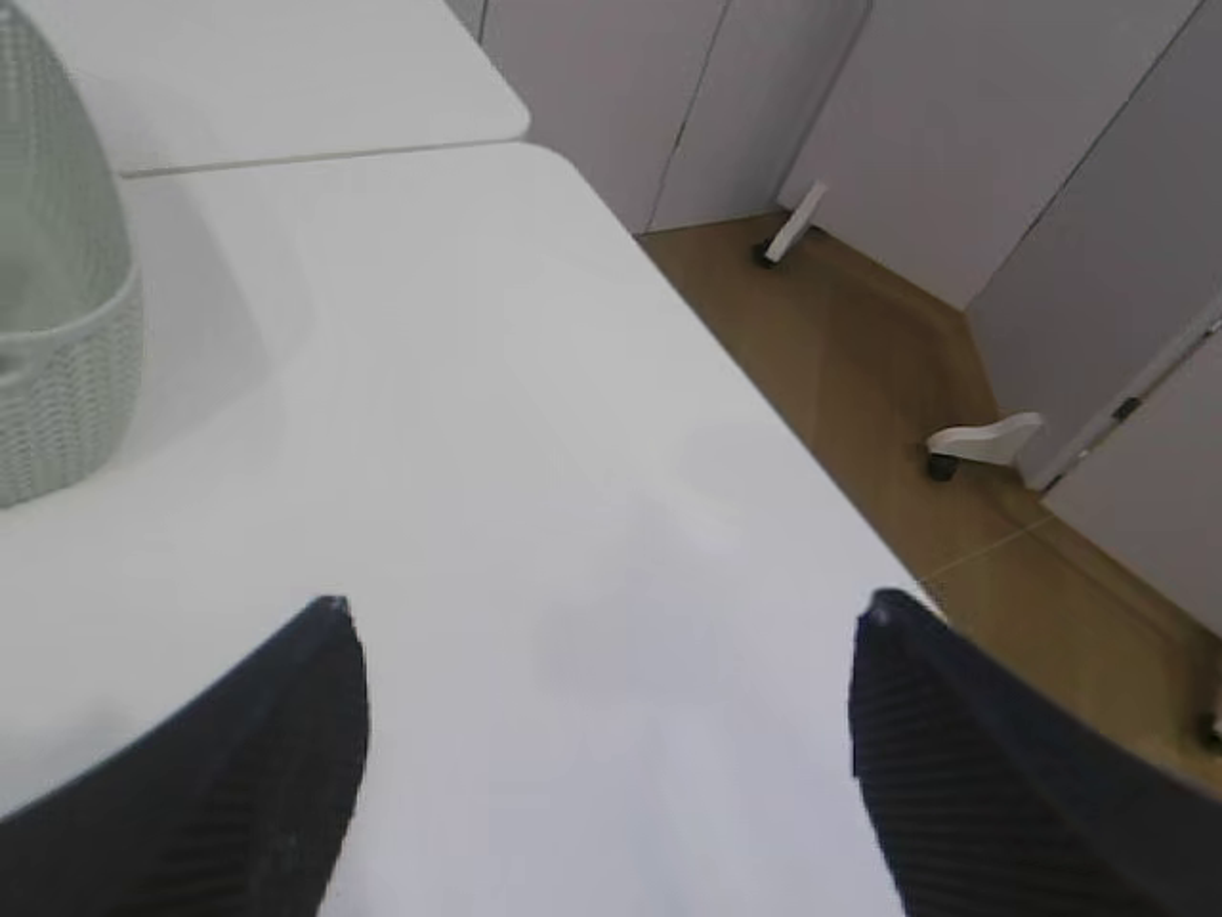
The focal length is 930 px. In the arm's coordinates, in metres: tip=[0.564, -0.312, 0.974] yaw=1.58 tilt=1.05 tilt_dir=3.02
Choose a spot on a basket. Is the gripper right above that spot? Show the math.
Basket: at (69, 277)
Spot straight below the gripper: (448, 894)
Gap right in the picture ≈ -0.175 m
Gap up in the picture ≈ 0.234 m
Picture right, in the arm's axes = (cos(yaw), sin(yaw)) = (cos(1.58), sin(1.58)) = (-0.009, 1.000)
Picture up, in the arm's axes = (-sin(yaw), cos(yaw)) = (-1.000, -0.009)
Move = gap right × picture right + gap up × picture up = -0.175 × (-0.009, 1.000) + 0.234 × (-1.000, -0.009) = (-0.232, -0.177) m
New position = tip + move = (0.564, -0.312) + (-0.232, -0.177) = (0.332, -0.489) m
Length of the move = √((-0.232)² + (-0.177)²) = 0.292 m
Lined up (within 0.02 m)? 0.292 ≥ 0.02, so no
